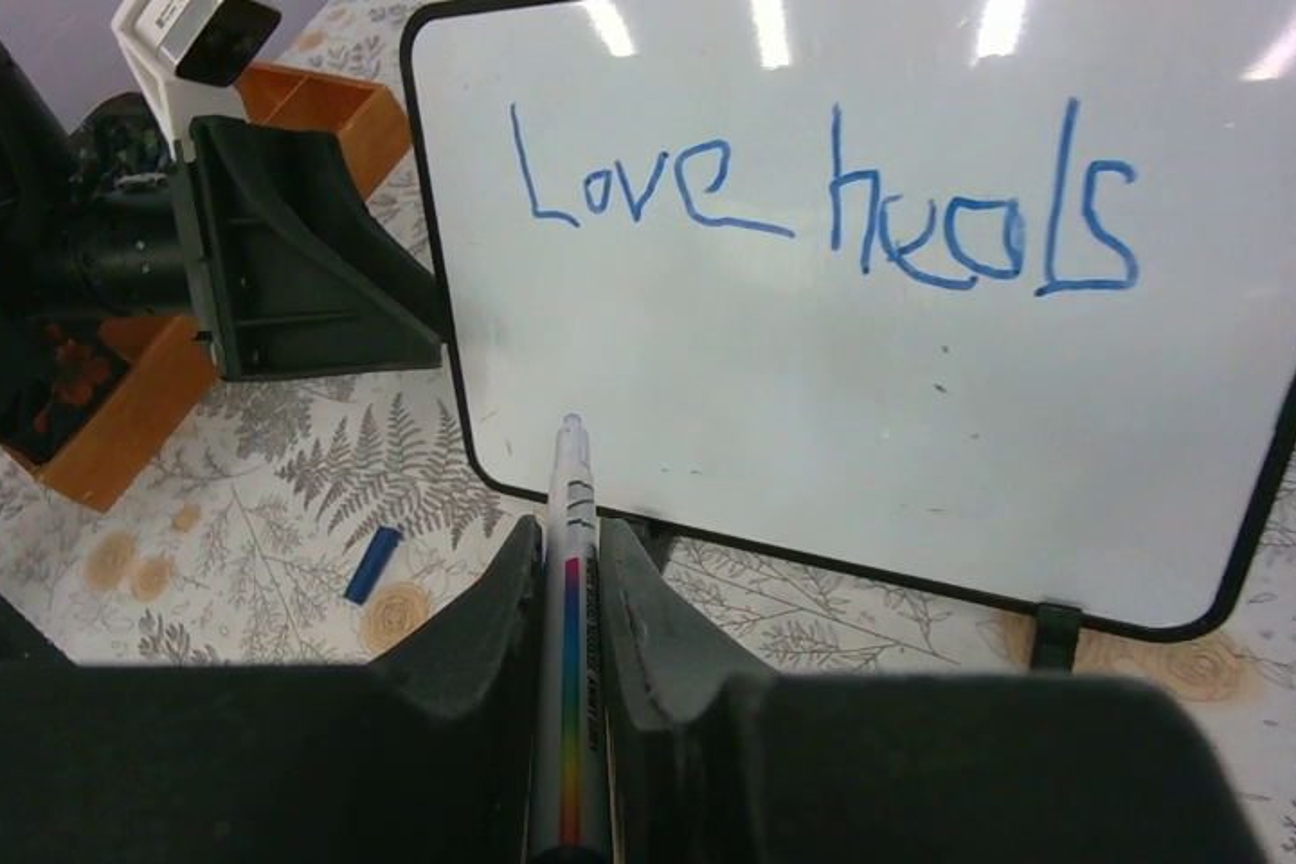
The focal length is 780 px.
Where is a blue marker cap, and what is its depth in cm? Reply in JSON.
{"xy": [378, 553], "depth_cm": 40.4}
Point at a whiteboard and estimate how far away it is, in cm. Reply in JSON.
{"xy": [893, 247], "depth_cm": 24.3}
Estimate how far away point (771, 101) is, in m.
0.246
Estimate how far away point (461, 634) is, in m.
0.090
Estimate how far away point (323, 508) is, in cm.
43.7
